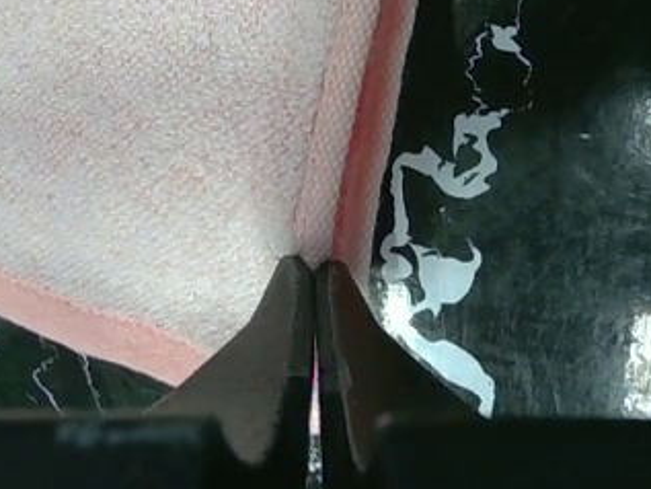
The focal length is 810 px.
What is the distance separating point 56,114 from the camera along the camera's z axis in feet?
0.58

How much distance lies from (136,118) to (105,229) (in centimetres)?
3.3

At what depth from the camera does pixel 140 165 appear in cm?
17.5

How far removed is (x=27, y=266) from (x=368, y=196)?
9.8 cm

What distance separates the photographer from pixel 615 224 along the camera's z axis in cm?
15.8

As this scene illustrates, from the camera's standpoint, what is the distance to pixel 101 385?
0.27m

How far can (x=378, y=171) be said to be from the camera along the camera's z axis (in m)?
0.16

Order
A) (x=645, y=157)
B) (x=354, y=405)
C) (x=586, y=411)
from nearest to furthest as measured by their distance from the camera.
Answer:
(x=354, y=405) → (x=645, y=157) → (x=586, y=411)

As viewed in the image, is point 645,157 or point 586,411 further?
point 586,411

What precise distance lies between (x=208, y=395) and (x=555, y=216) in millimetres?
98

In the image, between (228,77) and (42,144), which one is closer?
(228,77)

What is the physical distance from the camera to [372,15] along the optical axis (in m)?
0.14

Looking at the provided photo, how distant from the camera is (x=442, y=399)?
8.6 centimetres

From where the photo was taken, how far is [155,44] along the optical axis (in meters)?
0.16

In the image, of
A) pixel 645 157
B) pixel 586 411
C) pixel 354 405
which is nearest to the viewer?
pixel 354 405

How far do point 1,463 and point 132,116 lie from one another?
142 millimetres

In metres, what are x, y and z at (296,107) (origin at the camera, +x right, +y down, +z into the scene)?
(-0.006, -0.026, 0.152)

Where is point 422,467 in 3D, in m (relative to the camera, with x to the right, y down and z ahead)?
(0.004, 0.009, 0.034)

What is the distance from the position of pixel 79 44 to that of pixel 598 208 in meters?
0.11

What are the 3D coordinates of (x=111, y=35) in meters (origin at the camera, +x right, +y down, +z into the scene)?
(-0.044, -0.042, 0.161)

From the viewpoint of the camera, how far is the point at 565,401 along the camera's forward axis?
19.3 cm

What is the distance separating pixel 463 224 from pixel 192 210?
0.192ft

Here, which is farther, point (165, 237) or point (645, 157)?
point (165, 237)
